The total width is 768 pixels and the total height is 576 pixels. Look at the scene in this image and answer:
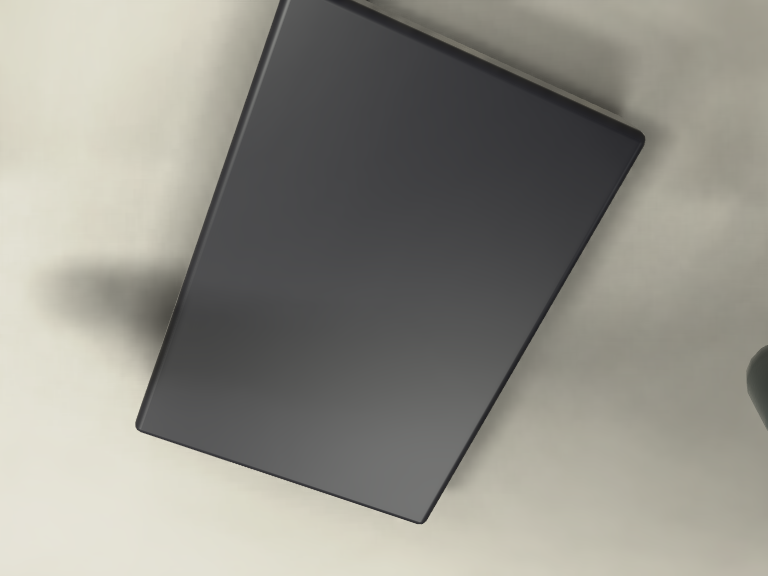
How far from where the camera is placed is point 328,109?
0.131 m

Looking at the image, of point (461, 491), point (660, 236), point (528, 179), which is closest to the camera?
point (528, 179)

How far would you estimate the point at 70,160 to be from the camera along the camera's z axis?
0.498ft

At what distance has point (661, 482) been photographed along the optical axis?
0.186 metres

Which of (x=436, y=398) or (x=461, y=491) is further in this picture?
(x=461, y=491)

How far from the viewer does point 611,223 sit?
15.7 cm

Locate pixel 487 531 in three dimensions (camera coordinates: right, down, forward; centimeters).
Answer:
(2.7, 6.4, 19.3)

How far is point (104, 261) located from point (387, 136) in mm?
71

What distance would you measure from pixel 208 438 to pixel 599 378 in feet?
0.298

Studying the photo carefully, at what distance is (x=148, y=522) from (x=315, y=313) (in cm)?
8.6

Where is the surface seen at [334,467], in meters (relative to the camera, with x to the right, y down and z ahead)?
(-0.011, 0.040, 0.163)

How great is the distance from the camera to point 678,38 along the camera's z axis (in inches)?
5.58

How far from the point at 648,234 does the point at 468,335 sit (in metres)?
0.046

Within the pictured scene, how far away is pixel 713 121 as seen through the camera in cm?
14.8

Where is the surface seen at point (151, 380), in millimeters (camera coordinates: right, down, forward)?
(-49, 19, 155)

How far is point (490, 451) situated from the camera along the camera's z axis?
0.182 meters

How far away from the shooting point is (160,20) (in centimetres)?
14.0

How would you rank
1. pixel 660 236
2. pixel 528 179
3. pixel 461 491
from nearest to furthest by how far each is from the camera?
pixel 528 179 → pixel 660 236 → pixel 461 491

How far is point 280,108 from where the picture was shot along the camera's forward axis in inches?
5.14

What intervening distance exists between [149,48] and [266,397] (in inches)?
2.91

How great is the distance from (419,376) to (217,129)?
65 millimetres

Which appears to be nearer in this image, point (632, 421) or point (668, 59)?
point (668, 59)
